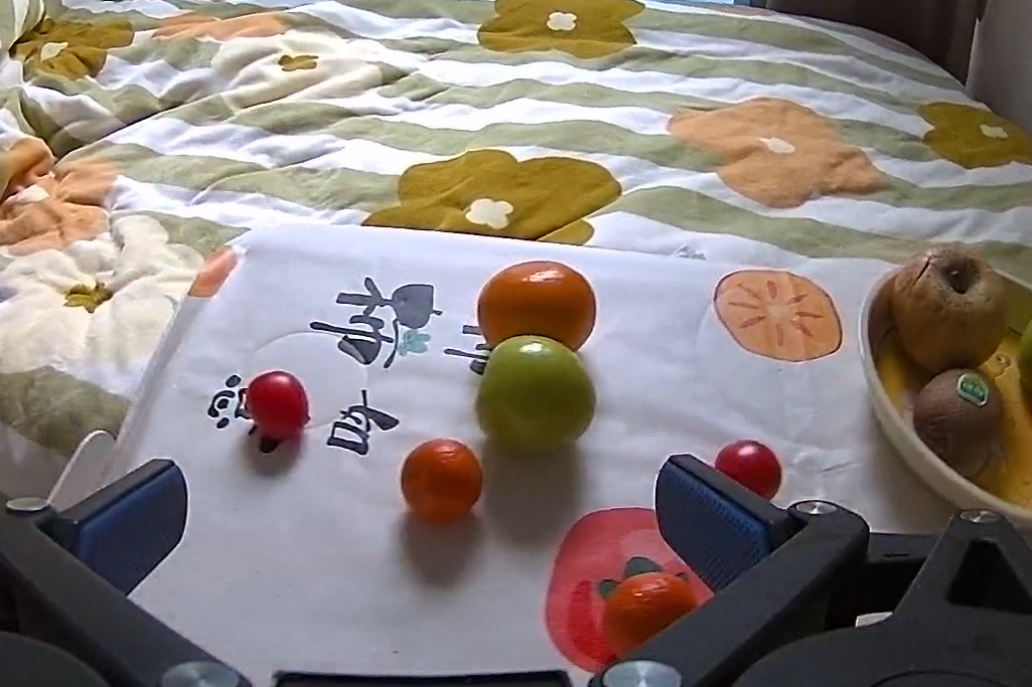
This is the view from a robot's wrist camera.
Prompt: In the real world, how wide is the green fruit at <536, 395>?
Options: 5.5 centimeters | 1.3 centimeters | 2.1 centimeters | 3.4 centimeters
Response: 5.5 centimeters

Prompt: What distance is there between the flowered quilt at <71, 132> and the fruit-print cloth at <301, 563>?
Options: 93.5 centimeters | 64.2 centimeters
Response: 93.5 centimeters

